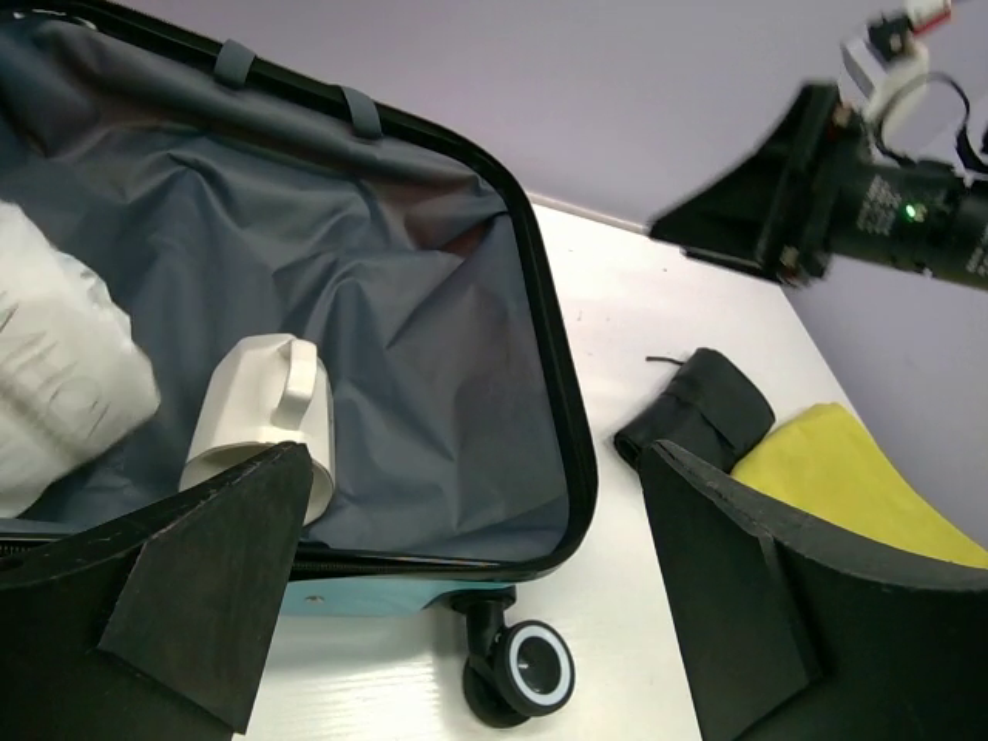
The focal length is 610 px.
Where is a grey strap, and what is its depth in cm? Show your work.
Location: (235, 60)
Edges: (223, 84), (243, 45)
Apparent size = √((243 - 223)² + (84 - 45)²) = 44 px
Actual size ≈ 3.4 cm
Depth = focal length · actual size / apparent size = 610 · 3.4 / 44 = 47.1 cm
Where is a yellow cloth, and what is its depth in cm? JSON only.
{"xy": [822, 463], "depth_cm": 66.8}
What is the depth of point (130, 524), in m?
0.092
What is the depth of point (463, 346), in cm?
50.0
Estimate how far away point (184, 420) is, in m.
0.387
